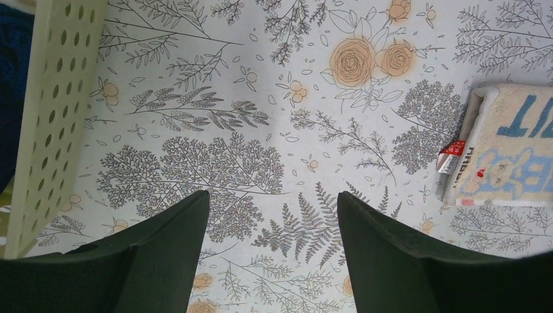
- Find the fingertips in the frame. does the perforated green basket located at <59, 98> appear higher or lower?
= higher
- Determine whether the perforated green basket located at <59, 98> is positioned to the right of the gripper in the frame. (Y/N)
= N
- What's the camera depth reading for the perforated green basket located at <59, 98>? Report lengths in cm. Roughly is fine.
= 16
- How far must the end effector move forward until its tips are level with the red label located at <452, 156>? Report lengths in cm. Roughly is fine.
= 10
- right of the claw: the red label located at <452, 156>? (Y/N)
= Y
